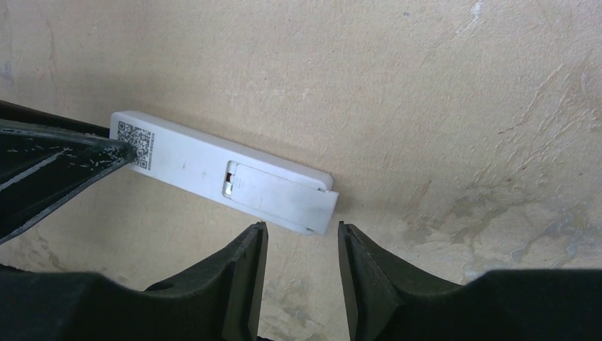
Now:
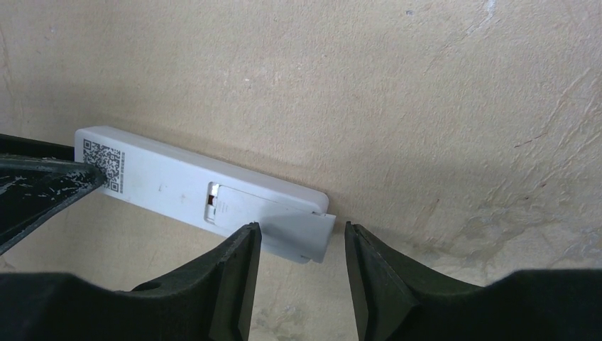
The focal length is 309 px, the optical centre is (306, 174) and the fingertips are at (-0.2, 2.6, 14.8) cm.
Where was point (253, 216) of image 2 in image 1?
[266, 191]
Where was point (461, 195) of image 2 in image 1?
[451, 177]
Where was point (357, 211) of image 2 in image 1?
[358, 190]
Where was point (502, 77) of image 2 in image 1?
[487, 71]
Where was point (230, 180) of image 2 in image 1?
[247, 160]
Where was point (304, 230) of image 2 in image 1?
[311, 205]
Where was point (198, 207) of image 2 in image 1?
[217, 183]
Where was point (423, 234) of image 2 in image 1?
[417, 212]
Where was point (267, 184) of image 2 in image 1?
[279, 164]
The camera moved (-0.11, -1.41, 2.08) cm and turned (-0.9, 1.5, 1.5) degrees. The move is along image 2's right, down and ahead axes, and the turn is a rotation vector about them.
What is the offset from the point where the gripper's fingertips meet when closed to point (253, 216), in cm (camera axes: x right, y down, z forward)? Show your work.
Match in image 1: (266, 191)
Lens distortion: small
Corrected for the turn = (266, 191) rotated by (0.9, -1.5, -1.5) degrees = (258, 187)
Disparity in y = 187 - 216 = -29 px
Pixels from centre = 187 - 174 = 13 px
Depth = (focal length * move down - pixels from centre * move ahead) / disparity = (309 * (-1.41) - 13 * 2.08) / (-29) = (-435.69 - 27.04) / (-29) = -462.73 / (-29) = 16.0 cm
Right of the camera = (x - centre x) * depth / focal length = (253 - 306) * 16.0 / 309 = -2.7 cm
Down from the camera = (y - centre y) * depth / focal length = (216 - 174) * 16.0 / 309 = 2.2 cm
Offset = (right, down, depth) - fingertips = (-2.7, 2.2, 16.0) - (-0.2, 2.6, 14.8) = (-2.5, -0.4, 1.2) cm
Would the fingertips close on that exact spot? maybe
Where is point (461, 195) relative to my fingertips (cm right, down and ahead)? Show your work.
Match in image 1: (451, 177)
Lens distortion: small
Corrected for the turn = (451, 177) rotated by (0.9, -1.5, -1.5) degrees = (441, 168)
Disparity in y = 168 - 195 = -27 px
Pixels from centre = 168 - 174 = -6 px
Depth = (focal length * move down - pixels from centre * move ahead) / disparity = (309 * (-1.41) - (-6) * 2.08) / (-27) = (-435.69 - (-12.48)) / (-27) = -423.21 / (-27) = 15.7 cm
Right of the camera = (x - centre x) * depth / focal length = (461 - 306) * 15.7 / 309 = 7.9 cm
Down from the camera = (y - centre y) * depth / focal length = (195 - 174) * 15.7 / 309 = 1.1 cm
Offset = (right, down, depth) - fingertips = (7.9, 1.1, 15.7) - (-0.2, 2.6, 14.8) = (8.1, -1.5, 0.9) cm
Would the fingertips close on that exact spot? no
